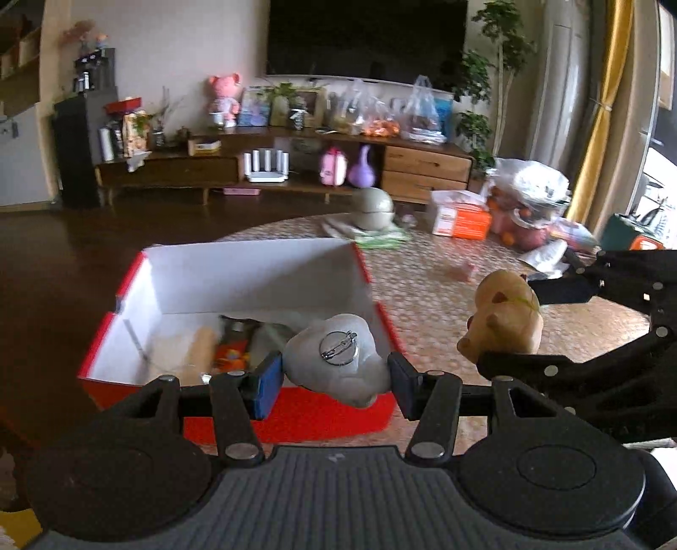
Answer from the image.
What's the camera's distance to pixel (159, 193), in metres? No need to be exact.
~2.1 metres

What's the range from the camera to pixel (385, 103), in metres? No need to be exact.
~1.8 metres

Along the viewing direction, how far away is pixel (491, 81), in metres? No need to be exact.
~1.4 metres

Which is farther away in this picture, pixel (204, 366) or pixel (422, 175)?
pixel (422, 175)

